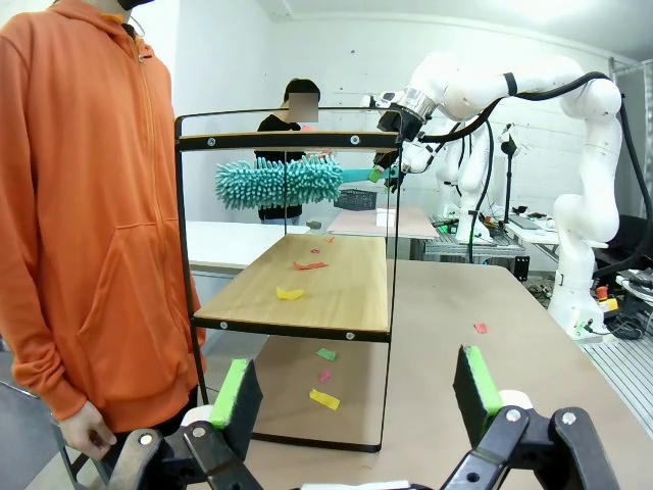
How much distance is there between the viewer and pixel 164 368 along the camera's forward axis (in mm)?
550

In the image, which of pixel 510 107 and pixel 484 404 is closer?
pixel 484 404

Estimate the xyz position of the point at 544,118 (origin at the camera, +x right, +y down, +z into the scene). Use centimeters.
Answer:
(218.8, -132.3, 311.5)

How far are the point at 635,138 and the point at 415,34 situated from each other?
2.70m

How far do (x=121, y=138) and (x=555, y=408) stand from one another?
2.415 ft

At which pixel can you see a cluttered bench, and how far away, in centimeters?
(454, 240), 205.7 centimeters

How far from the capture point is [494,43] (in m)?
3.08

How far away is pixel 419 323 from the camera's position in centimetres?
70.9

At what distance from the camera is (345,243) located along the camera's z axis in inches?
25.88

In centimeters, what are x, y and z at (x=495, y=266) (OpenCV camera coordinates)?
(52.1, 5.1, 106.5)

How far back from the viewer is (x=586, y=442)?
69 millimetres

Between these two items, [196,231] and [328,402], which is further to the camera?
[196,231]

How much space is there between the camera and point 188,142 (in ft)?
1.04

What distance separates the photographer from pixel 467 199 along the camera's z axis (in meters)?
1.97

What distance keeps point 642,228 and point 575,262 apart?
6.583ft

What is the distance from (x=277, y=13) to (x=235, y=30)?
101.7 centimetres

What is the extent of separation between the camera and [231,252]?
1212 mm

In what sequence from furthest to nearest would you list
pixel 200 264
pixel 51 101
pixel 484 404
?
pixel 200 264 → pixel 51 101 → pixel 484 404
